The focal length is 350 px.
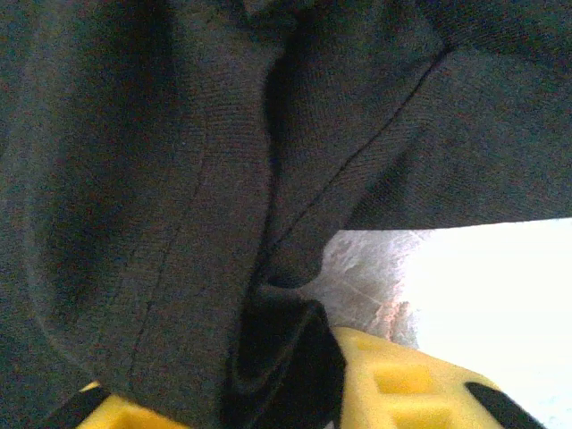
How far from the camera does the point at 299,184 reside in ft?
0.232

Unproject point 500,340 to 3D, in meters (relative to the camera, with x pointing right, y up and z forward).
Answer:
(0.056, -0.032, 0.090)

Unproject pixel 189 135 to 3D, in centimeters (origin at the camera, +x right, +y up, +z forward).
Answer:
(-1.8, 1.5, 6.7)

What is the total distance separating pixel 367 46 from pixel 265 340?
6.6cm

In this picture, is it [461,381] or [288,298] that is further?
[288,298]

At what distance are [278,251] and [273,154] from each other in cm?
1.9

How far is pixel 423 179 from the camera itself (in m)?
0.083

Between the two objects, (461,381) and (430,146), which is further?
(430,146)

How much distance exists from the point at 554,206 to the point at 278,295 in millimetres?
70

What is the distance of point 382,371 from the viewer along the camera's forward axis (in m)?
0.064

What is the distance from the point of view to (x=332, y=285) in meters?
0.093

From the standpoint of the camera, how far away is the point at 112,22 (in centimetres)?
6.8

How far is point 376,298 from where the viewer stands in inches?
3.63

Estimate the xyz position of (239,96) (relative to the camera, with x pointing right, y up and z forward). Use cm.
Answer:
(-0.8, 2.2, 6.5)

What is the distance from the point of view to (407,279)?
0.091 metres

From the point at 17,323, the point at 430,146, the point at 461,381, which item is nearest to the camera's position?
the point at 461,381

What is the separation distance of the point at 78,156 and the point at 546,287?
112mm

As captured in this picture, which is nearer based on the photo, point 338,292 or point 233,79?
point 233,79

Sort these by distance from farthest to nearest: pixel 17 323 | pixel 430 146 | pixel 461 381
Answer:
1. pixel 17 323
2. pixel 430 146
3. pixel 461 381

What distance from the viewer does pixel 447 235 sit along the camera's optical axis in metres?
0.089

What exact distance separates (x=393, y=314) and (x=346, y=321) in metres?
0.012

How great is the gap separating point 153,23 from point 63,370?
97mm

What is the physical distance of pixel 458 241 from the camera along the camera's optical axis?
0.089m
